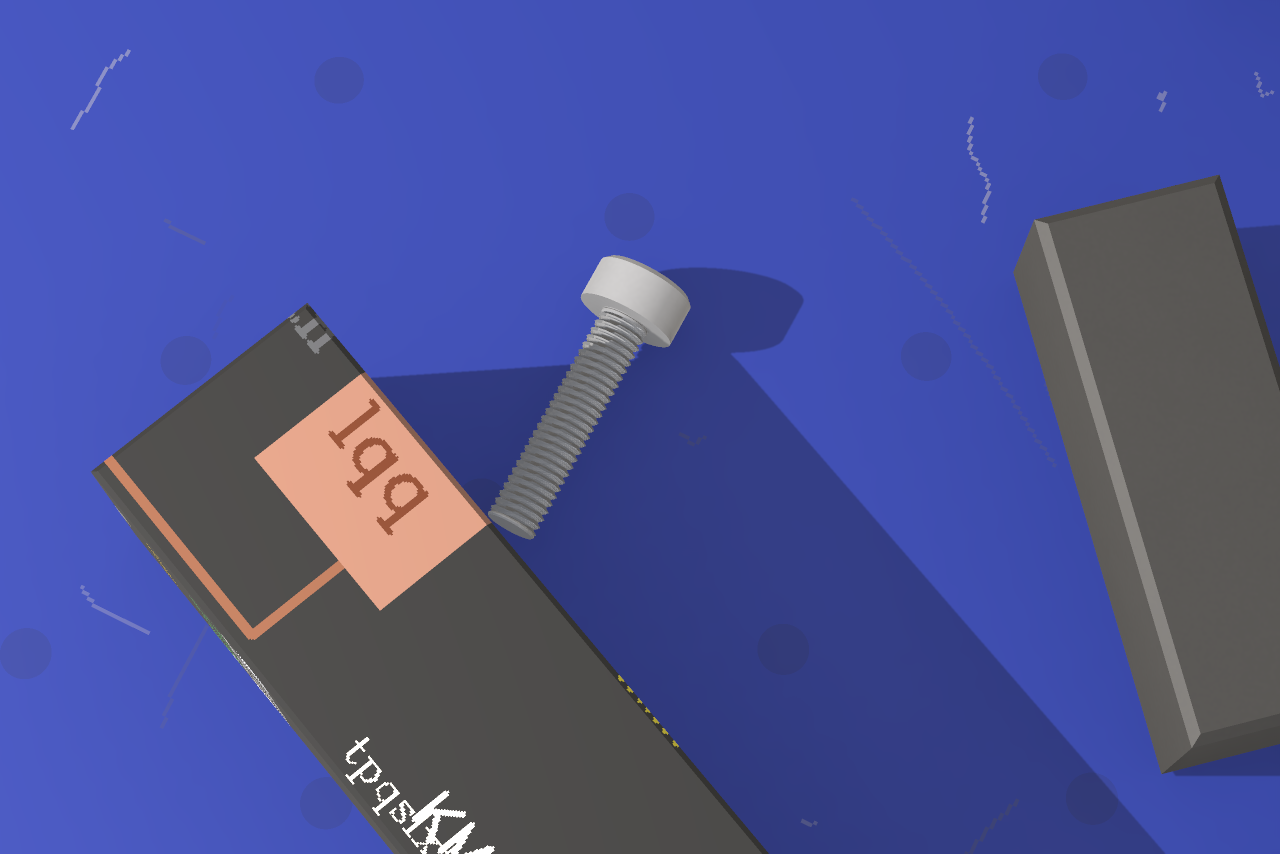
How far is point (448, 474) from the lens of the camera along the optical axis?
43.6cm

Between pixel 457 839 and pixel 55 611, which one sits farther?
pixel 55 611

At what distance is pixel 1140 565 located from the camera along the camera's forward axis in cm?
44.8

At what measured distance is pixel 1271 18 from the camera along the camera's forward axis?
49.7cm

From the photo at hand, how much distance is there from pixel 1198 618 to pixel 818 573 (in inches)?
2.36

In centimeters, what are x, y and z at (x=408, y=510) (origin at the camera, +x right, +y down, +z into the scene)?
(-3.1, 1.1, 43.5)

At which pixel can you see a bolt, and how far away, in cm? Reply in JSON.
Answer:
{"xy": [593, 377], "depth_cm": 47.2}

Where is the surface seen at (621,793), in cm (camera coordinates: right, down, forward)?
(-0.2, 4.9, 42.5)

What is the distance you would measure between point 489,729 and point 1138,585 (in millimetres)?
95

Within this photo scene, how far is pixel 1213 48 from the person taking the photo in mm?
496

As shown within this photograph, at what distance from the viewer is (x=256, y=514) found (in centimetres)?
43.4

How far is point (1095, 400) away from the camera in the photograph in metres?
0.453

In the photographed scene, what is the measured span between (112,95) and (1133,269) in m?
0.159

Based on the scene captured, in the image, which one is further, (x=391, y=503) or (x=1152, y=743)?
(x=1152, y=743)

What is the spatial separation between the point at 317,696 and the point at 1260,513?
5.26 inches

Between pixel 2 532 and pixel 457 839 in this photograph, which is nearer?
pixel 457 839

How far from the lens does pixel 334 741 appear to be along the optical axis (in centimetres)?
42.7

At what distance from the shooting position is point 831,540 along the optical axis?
477 millimetres
